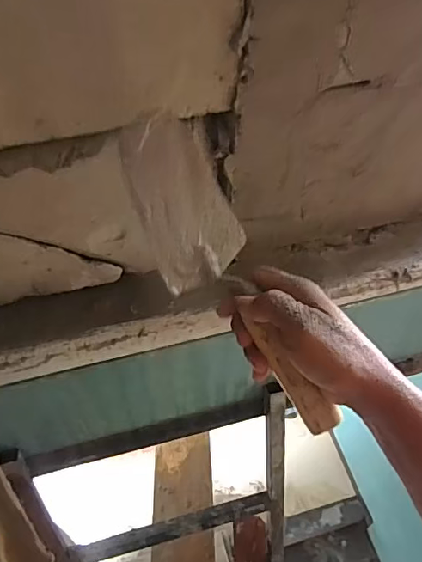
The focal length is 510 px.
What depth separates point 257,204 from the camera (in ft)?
1.94

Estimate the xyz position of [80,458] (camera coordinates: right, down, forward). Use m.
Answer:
(-0.265, 0.365, 1.005)

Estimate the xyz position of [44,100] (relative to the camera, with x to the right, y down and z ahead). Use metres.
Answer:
(-0.134, -0.143, 0.436)

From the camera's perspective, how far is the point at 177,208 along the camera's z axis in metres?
0.42

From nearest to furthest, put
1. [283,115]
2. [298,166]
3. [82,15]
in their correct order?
[82,15] → [283,115] → [298,166]

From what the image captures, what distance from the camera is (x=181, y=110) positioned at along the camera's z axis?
18.77 inches

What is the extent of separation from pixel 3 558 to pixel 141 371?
0.43m

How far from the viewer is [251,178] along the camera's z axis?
560 millimetres

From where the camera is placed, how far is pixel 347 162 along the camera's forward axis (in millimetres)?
573

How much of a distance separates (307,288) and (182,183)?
13.4 cm

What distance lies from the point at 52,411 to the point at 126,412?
5.38 inches

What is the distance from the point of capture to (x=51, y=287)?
60.3 cm

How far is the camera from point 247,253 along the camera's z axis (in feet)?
2.10

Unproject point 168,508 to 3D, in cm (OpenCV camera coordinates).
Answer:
(-12.4, 67.8, 143.7)

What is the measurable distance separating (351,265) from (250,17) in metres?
0.34

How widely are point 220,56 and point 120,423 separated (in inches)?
28.85

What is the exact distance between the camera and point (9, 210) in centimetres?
50.1

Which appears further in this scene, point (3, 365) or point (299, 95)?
point (3, 365)

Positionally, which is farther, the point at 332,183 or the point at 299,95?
the point at 332,183

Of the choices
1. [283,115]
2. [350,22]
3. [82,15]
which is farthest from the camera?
[283,115]

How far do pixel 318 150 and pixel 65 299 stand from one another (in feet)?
1.10

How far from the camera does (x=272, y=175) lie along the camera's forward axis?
56.5cm

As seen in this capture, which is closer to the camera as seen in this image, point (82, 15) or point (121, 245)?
point (82, 15)
